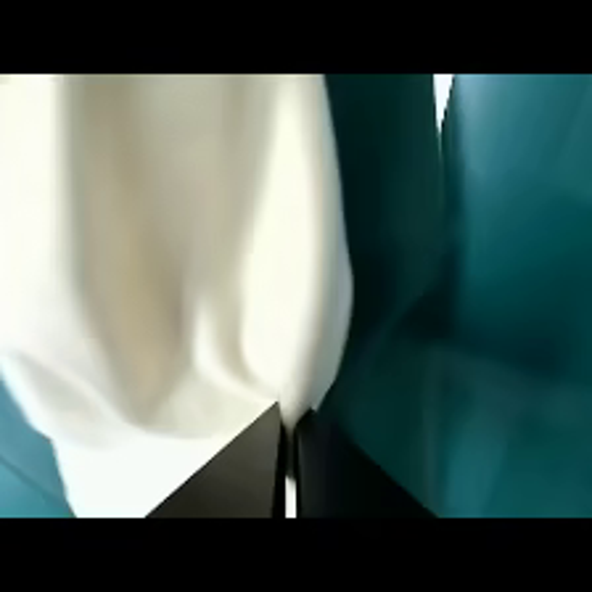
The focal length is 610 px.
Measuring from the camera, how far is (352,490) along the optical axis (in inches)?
4.49

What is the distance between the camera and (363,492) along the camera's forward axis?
0.11 m

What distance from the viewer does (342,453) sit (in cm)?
13.1

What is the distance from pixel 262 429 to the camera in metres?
0.15

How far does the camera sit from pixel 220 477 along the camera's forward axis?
0.12m

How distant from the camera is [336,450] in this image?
132 mm

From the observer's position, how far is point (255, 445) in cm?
13.5
